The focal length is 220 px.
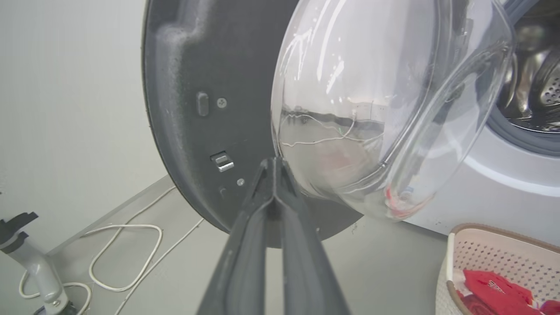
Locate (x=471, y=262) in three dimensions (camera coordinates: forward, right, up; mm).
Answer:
(491, 464, -265)

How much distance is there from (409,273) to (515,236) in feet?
0.80

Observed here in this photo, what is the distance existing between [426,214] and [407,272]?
0.16 metres

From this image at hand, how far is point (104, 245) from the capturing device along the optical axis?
2.481ft

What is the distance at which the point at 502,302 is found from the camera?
0.39m

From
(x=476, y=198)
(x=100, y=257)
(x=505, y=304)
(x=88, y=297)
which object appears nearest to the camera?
(x=505, y=304)

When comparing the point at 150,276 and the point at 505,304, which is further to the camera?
the point at 150,276

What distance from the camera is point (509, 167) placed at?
1.417 feet

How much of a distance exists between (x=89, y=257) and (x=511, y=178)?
1.23 meters

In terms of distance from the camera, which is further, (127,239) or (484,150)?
(127,239)

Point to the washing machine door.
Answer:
[210,65]

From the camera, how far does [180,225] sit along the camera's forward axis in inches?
31.00

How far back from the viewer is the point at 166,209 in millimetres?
875

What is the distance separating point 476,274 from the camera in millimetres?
446

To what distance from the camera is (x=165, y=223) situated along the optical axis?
0.81m

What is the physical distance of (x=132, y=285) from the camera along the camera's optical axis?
61.1 centimetres

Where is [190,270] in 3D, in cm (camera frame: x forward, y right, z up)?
(63.2, -25.9, -35.3)

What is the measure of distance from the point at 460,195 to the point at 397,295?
0.930 ft
